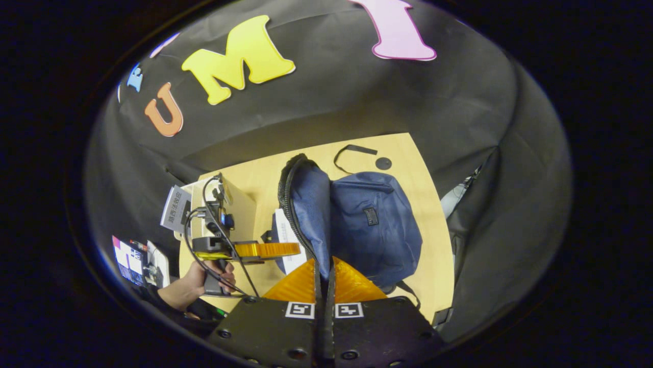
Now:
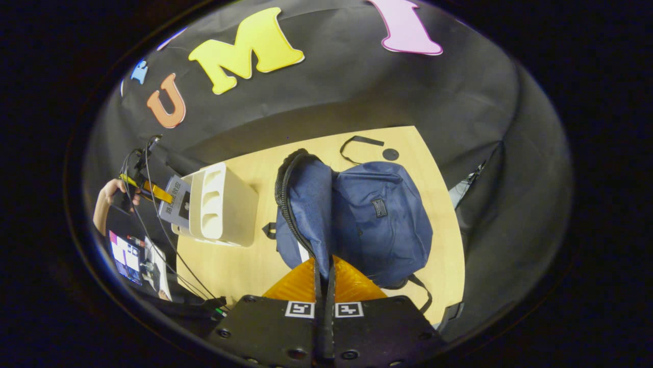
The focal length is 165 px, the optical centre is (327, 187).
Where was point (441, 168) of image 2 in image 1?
[433, 176]
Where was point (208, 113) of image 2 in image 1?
[205, 123]
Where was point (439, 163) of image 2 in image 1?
[433, 170]
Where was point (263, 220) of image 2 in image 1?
[261, 228]
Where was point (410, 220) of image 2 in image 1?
[400, 228]
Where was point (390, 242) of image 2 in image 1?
[381, 249]
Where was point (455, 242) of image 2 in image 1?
[445, 250]
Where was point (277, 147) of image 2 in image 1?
[273, 156]
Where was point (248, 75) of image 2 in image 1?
[241, 86]
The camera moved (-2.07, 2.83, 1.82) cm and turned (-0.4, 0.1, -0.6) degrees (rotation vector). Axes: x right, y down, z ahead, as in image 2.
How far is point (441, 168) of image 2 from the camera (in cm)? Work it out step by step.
Match in image 1: (433, 176)
Lens distortion: too large to triangulate
Depth by eye: about 64.5 cm
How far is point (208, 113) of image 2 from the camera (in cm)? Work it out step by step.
Match in image 1: (205, 123)
Lens distortion: too large to triangulate
Depth by eye: about 46.6 cm
